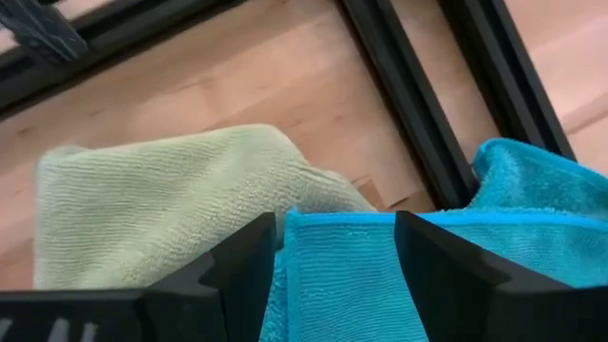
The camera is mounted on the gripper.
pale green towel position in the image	(152,199)
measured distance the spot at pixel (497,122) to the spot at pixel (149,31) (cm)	20.3
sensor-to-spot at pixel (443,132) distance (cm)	17.1
